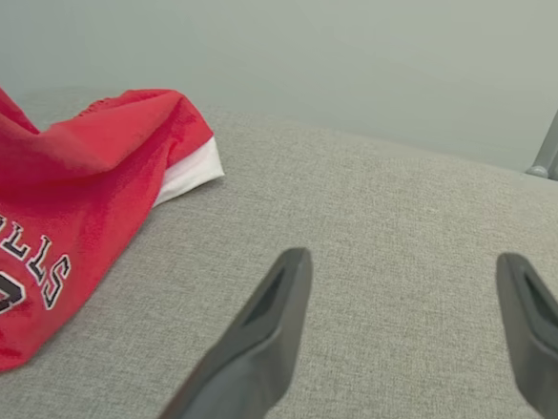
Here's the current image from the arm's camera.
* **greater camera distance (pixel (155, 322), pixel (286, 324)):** pixel (155, 322)
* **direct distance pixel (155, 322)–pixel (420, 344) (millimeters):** 126
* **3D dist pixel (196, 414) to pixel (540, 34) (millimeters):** 692
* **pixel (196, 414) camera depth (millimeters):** 68
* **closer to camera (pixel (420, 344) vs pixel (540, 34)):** pixel (420, 344)
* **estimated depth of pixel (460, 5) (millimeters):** 597
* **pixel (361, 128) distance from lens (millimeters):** 719
